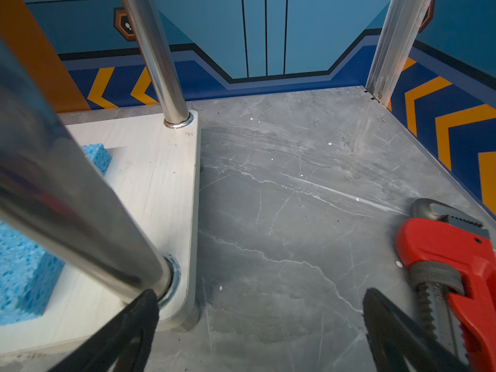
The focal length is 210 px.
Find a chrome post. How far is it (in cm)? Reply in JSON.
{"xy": [143, 18], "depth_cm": 15.7}
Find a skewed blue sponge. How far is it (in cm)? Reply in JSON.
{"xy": [15, 270], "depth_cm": 11.1}
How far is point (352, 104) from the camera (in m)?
0.364
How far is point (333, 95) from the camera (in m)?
0.386
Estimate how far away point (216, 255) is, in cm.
19.6
